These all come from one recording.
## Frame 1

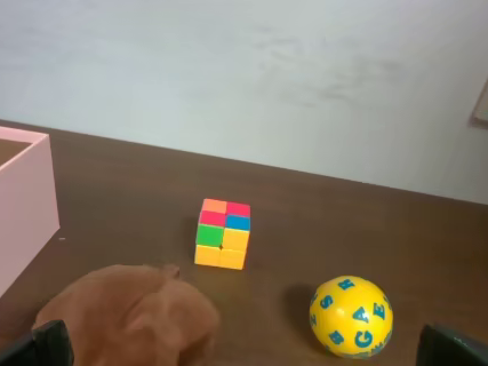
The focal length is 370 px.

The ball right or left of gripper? Right.
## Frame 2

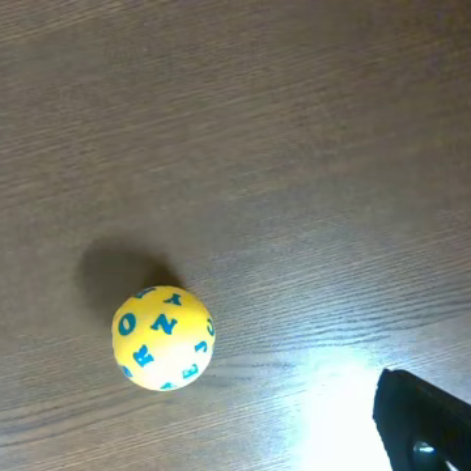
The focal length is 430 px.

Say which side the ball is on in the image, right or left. Left.
